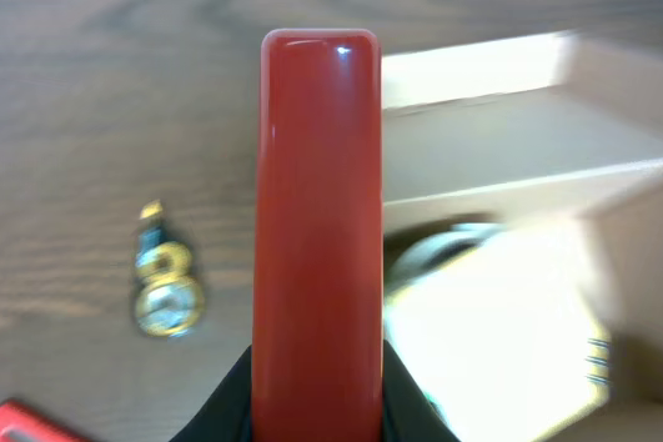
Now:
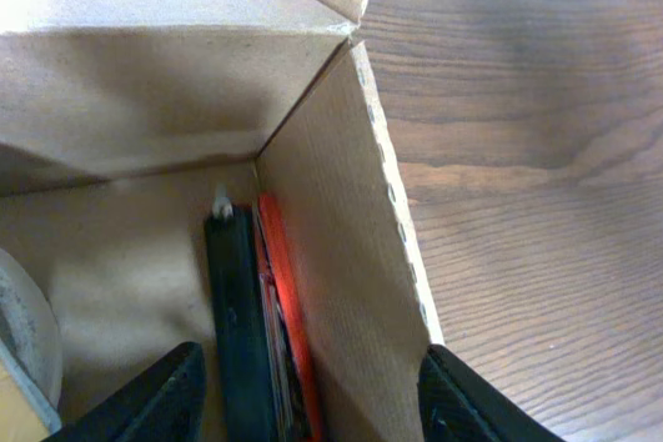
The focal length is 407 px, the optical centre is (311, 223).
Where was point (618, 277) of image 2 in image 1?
out of view
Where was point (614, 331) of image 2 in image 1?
out of view
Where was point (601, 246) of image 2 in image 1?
out of view
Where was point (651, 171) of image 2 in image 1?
out of view
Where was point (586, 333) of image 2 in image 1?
out of view
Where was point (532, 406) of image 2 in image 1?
out of view
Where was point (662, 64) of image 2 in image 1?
out of view
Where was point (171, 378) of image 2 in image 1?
on the gripper
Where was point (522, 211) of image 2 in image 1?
out of view
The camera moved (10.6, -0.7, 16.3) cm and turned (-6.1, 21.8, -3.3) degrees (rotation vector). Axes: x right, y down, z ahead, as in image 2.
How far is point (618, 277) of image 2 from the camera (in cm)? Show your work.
Match in image 1: out of view, so can't triangulate
Estimated depth ≈ 27.9 cm
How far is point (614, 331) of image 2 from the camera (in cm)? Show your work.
Match in image 1: out of view, so can't triangulate
Estimated depth ≈ 26.9 cm
